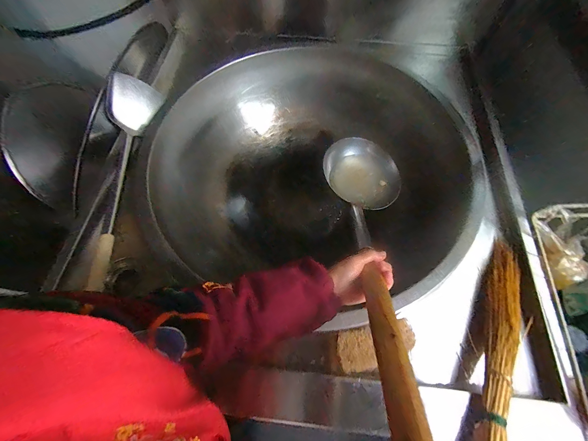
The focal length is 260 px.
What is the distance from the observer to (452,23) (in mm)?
846

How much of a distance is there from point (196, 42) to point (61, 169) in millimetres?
802

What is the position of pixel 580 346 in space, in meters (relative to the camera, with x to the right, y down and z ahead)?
(0.602, 0.266, 0.538)

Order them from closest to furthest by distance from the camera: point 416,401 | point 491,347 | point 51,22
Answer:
point 416,401
point 491,347
point 51,22

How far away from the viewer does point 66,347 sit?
0.165 metres

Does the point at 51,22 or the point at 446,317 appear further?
the point at 51,22

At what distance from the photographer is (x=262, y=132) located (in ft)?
3.093

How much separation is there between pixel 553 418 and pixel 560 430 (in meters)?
0.018

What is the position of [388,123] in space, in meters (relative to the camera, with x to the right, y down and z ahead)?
(0.329, -0.337, 0.892)

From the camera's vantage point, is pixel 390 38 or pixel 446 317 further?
pixel 390 38

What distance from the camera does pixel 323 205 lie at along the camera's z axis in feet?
2.984

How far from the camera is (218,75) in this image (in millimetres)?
810

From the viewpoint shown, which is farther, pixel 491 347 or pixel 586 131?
pixel 586 131

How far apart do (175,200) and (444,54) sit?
1.039 meters

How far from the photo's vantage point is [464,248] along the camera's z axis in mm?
548

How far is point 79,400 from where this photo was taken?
0.163m

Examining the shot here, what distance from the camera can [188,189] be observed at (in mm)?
794

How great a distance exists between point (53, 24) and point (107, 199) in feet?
3.193

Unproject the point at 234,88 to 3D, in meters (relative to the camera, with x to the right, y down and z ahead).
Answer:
(-0.197, -0.440, 0.851)

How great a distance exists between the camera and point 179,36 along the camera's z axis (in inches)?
33.20

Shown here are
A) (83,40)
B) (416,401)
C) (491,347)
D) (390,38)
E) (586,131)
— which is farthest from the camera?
(83,40)

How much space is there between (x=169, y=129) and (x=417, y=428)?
814 mm

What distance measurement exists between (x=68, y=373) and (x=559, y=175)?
3.523 ft
